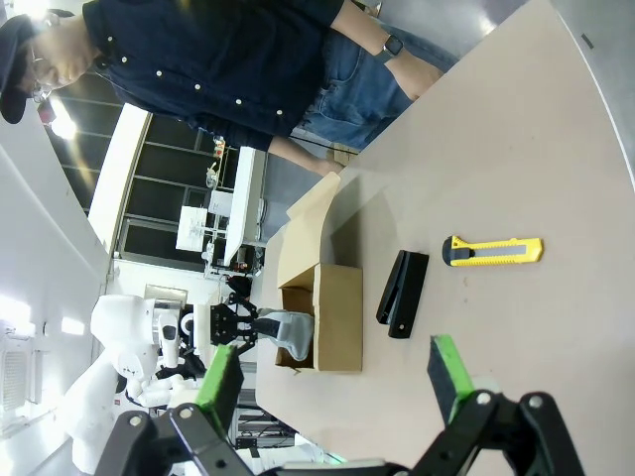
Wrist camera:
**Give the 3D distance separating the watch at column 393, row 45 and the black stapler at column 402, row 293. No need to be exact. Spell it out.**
Fifty-one centimetres.

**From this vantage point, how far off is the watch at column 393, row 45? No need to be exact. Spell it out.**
Sixty-five centimetres.

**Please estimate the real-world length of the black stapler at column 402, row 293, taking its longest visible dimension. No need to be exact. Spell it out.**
Twelve centimetres.

